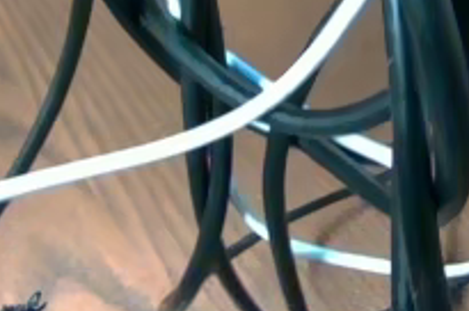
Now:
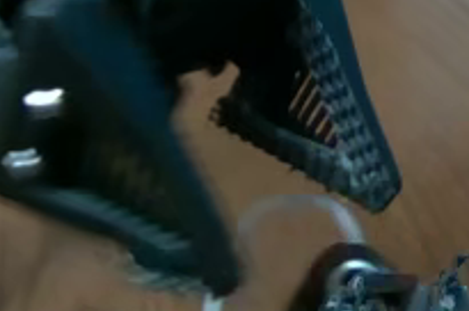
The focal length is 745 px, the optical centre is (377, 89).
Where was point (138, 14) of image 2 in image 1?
out of view
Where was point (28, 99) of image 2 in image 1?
out of view
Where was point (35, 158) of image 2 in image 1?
moved
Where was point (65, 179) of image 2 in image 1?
moved
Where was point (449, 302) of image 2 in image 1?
on the gripper
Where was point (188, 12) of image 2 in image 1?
out of view
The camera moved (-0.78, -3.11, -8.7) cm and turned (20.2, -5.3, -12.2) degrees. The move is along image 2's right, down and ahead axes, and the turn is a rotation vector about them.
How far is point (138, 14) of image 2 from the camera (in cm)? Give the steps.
Match in image 1: out of view, so can't triangulate
Depth ≈ 20.6 cm
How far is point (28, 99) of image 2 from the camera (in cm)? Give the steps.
Match in image 1: out of view, so can't triangulate
Depth ≈ 18.4 cm
